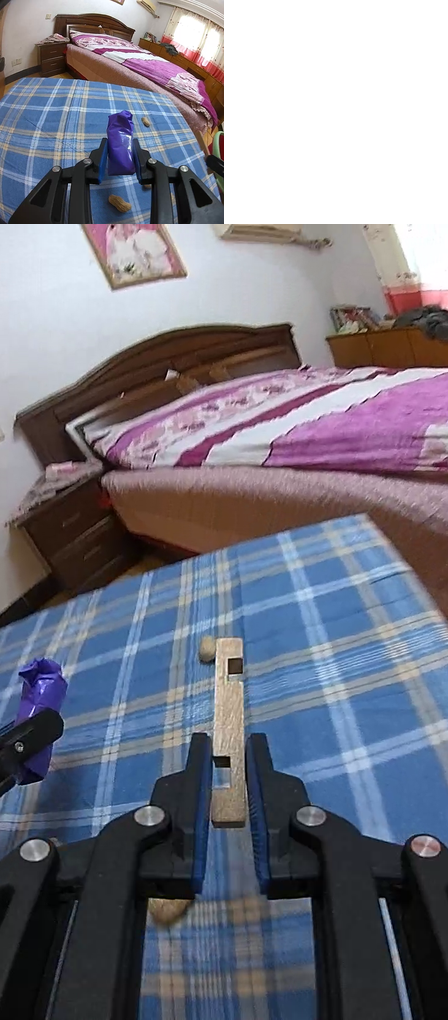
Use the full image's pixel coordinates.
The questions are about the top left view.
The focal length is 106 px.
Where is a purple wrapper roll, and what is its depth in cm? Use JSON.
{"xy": [120, 138], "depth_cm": 11.1}
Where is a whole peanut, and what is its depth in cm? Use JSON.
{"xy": [120, 203], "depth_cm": 9.7}
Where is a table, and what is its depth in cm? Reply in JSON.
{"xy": [36, 120], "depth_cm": 15.6}
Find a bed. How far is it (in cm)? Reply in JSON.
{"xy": [140, 72], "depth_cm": 77.3}
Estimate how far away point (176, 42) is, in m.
2.351
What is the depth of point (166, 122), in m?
0.265
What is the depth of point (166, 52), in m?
2.441
